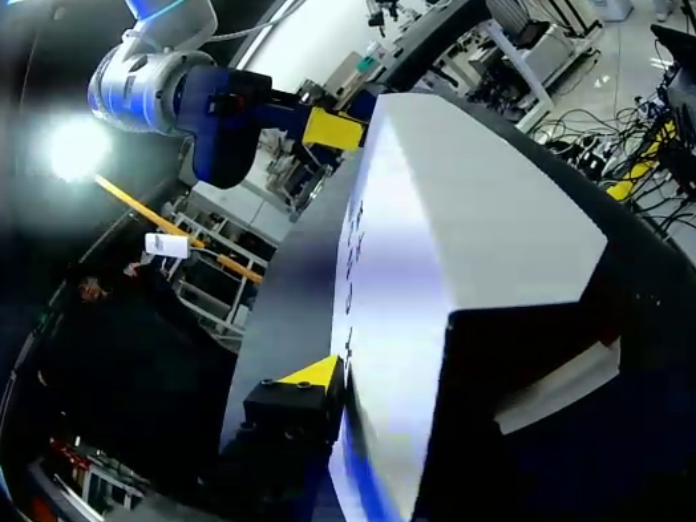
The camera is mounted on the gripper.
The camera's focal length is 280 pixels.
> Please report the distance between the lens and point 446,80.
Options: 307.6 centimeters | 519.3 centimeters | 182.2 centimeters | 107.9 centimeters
107.9 centimeters
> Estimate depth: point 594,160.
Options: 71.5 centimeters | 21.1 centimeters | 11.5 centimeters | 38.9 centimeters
71.5 centimeters
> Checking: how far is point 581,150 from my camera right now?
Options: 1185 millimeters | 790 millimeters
790 millimeters
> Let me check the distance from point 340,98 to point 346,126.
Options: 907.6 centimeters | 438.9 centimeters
438.9 centimeters
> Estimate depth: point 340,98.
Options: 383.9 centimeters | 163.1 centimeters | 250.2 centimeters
383.9 centimeters
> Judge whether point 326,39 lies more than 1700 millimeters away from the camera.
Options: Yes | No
Yes
